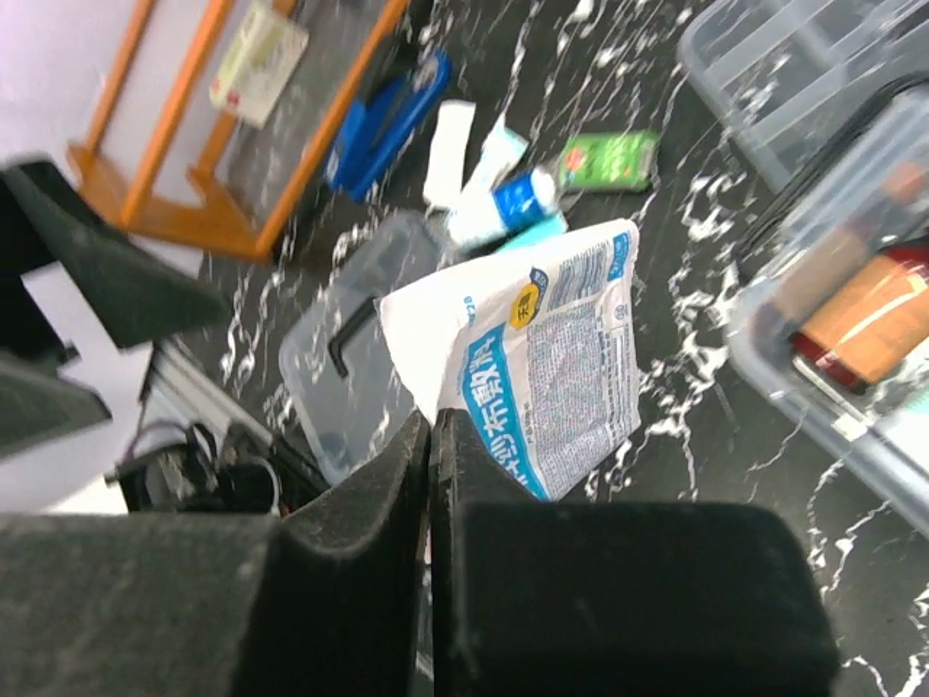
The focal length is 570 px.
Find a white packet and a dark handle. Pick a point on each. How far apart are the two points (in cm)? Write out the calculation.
White packet: pixel (514, 337), depth ≈ 16.3 cm
Dark handle: pixel (366, 311), depth ≈ 50.4 cm
Gap in the image plane ≈ 10.6 cm
Depth gap = 50.4 - 16.3 = 34.1 cm
Straight-line distance = √(gap in the image plane² + depth gap²) = √(10.6² + 34.1²) = 35.7 cm
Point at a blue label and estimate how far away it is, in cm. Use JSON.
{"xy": [485, 384], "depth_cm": 15.6}
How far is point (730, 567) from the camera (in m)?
0.032
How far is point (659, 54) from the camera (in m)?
0.386
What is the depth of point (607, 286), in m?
0.192
